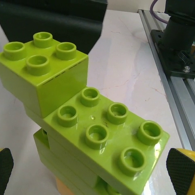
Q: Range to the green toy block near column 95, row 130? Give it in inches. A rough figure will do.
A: 3 inches.
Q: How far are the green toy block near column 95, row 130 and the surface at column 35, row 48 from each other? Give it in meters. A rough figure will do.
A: 0.05 meters.
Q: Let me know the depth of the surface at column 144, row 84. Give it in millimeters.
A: 273 millimeters.
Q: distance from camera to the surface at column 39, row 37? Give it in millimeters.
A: 82 millimeters.
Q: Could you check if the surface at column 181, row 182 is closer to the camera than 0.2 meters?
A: Yes.
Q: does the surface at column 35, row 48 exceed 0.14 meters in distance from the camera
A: No.
